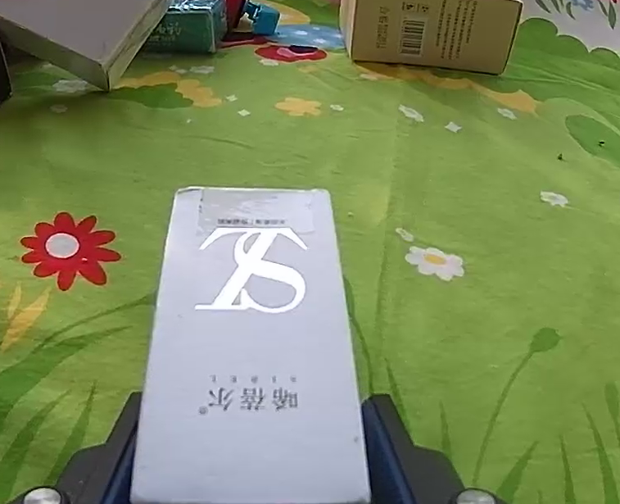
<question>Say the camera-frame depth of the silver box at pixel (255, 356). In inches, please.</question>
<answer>About 3.8 in.</answer>
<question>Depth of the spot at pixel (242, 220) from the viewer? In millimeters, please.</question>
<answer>About 124 mm.</answer>
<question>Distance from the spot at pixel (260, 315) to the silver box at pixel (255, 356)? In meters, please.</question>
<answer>About 0.010 m.</answer>
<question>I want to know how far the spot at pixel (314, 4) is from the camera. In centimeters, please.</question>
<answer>About 32.6 cm.</answer>
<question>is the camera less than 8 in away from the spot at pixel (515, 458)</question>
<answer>Yes.</answer>
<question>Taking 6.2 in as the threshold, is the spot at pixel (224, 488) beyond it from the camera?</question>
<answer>No.</answer>
